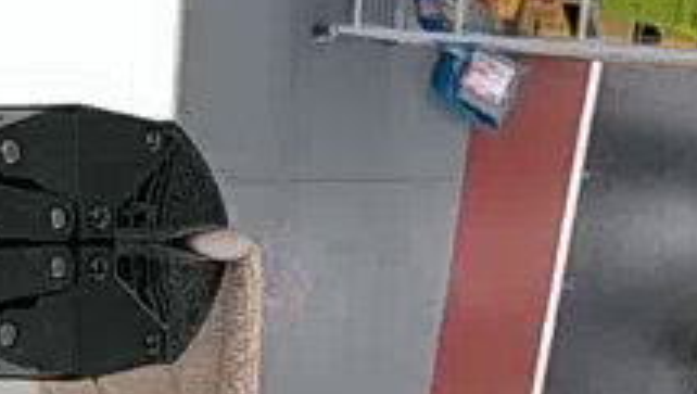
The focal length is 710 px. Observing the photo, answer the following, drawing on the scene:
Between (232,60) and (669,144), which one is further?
(669,144)

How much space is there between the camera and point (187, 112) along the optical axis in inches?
58.84

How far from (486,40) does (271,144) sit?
558 millimetres

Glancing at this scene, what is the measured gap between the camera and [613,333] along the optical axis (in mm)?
3719

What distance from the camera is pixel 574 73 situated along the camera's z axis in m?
2.79

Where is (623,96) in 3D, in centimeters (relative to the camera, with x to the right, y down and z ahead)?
(130.8, -48.4, 322.8)

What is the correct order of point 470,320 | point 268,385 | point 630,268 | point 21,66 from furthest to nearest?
point 630,268 → point 470,320 → point 268,385 → point 21,66

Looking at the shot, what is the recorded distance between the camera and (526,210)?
2.68 m

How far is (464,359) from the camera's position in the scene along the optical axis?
8.320 ft

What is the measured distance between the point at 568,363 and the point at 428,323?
1340 millimetres

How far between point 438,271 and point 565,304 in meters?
1.13

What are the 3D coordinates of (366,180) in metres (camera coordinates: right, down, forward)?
(0.056, -0.043, 1.949)

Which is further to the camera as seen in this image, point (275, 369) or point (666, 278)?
point (666, 278)

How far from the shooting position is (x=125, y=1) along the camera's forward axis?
0.47 meters

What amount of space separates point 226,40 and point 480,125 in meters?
0.93

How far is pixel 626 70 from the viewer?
3180mm

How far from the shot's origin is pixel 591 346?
349.6cm

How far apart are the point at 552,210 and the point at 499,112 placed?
0.89 meters

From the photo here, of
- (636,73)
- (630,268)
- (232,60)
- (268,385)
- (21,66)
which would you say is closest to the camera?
(21,66)

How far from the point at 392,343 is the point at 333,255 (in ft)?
1.45

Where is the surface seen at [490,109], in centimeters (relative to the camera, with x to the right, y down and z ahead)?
(42.4, -26.0, 207.5)

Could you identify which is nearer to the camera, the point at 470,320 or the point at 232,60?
the point at 232,60

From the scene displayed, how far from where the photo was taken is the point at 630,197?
353.0 centimetres
